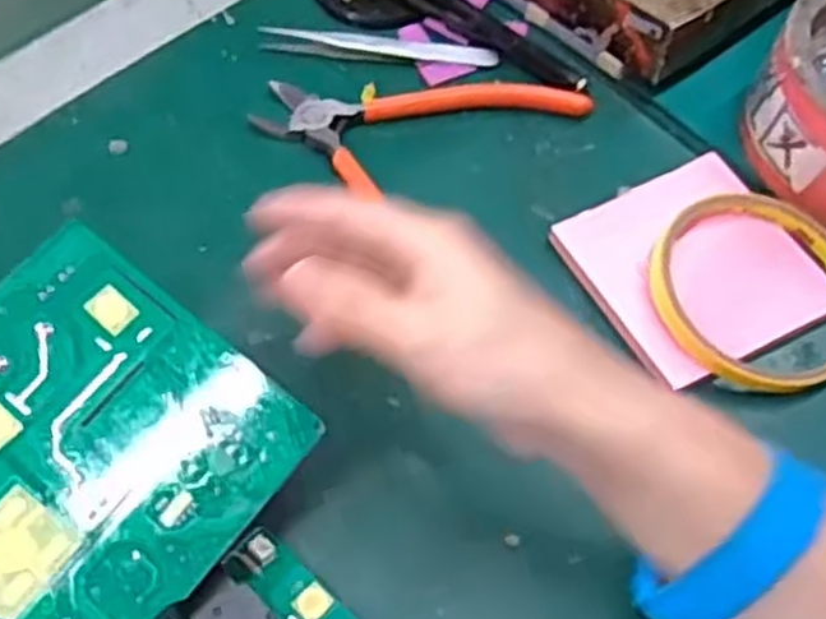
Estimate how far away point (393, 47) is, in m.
0.464
